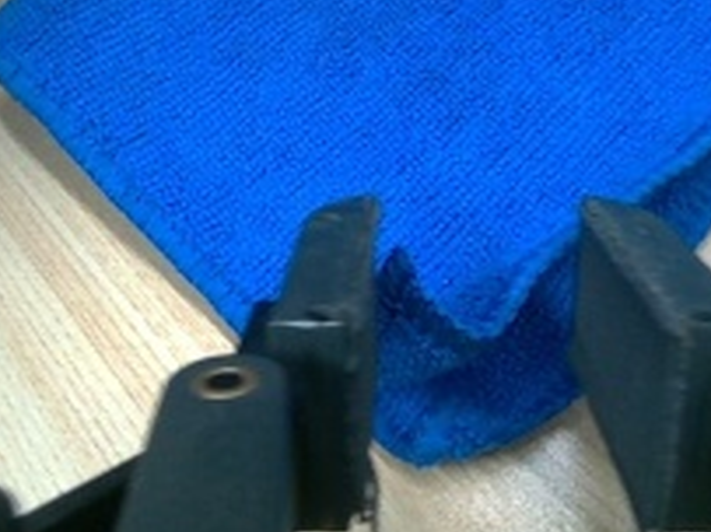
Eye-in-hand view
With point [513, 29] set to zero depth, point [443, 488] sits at -2.6 cm.
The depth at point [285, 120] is 14.1 cm.
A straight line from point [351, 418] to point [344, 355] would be 0.7 cm long.
